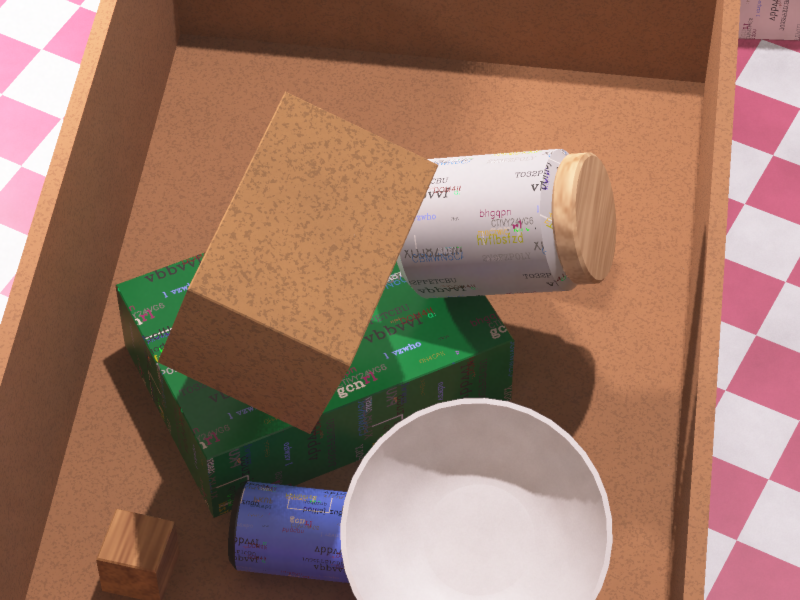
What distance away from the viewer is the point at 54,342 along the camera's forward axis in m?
1.383

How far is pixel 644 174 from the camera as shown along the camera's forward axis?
1.585 meters

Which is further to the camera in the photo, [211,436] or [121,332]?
[121,332]

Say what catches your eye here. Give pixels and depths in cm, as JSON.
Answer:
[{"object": "block", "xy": [138, 555], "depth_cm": 135.1}, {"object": "bowl", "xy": [476, 509], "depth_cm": 133.8}]

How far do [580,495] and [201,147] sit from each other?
1.423ft

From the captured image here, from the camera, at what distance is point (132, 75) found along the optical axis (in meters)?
1.524

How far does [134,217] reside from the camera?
156.2cm

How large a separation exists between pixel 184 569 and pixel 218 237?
0.804 feet

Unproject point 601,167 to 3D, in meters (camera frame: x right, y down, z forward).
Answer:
(0.121, -0.080, 1.388)

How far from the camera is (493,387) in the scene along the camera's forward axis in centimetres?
144.5

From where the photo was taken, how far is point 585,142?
5.261ft

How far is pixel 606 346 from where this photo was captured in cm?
149.2

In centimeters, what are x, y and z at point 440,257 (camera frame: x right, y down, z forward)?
(2.4, -2.5, 137.4)

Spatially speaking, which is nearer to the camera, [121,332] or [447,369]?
[447,369]

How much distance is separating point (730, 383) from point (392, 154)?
313 millimetres

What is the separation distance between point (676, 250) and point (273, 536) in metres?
0.366

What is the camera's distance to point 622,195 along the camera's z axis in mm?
1573

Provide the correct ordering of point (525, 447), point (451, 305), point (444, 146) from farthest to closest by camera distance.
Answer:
point (444, 146) → point (451, 305) → point (525, 447)
